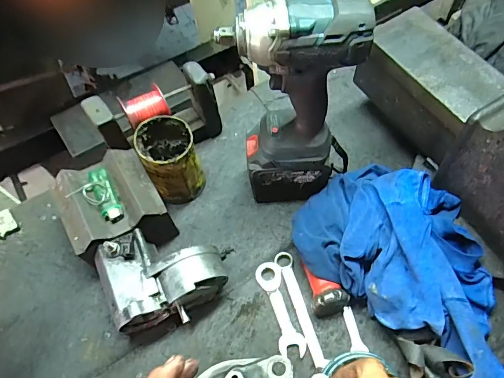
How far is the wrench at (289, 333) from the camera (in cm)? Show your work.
Opposite edges: (269, 262), (301, 358)
Actual size across the view: about 13.5 cm
Size in the image = sqrt((301 - 269)^2 + (358 - 262)^2) = 101 px
Focal length: about 390 px
Depth = focal length * actual size / size in the image = 390 * 13.5 / 101 = 52.1 cm
